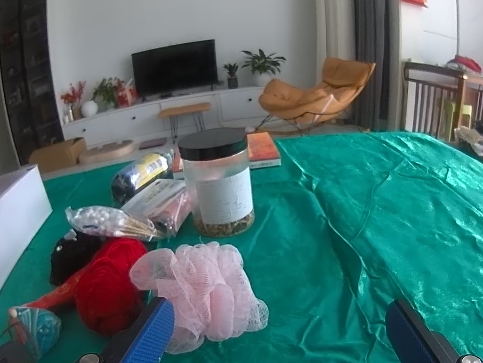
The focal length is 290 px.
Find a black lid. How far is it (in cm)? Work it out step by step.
Location: (206, 145)
Edges: (179, 151), (246, 137)
Span in pixels = sqrt((246 - 179)^2 + (151 - 137)^2) = 68 px
Physical span ≈ 7.7 cm
Distance = focal length * physical span / span in pixels = 290 * 7.7 / 68 = 32.8 cm
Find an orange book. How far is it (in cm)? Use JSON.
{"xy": [263, 154], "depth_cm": 55.0}
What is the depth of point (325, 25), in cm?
236.8
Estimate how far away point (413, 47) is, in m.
2.023
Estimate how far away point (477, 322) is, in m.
0.217
